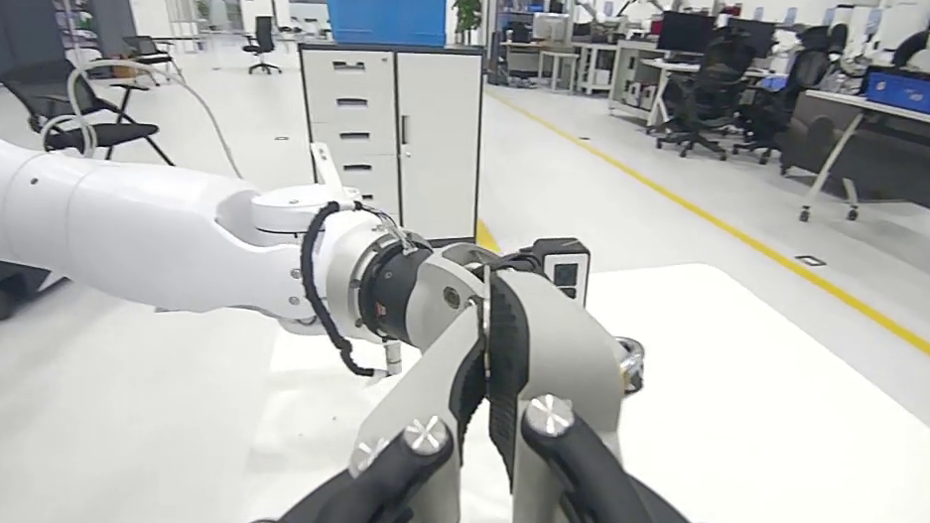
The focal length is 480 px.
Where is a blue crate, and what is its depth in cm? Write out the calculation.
Location: (366, 10)
Edge pixels: (328, 9), (446, 15)
Apparent size = √((446 - 328)² + (15 - 9)²) = 118 px
True size ≈ 46.7 cm
Distance from the camera = focal length × true size / apparent size = 480 × 46.7 / 118 = 190.0 cm
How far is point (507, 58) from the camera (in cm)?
591.6
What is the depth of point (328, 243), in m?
0.283
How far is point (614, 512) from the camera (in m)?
0.071
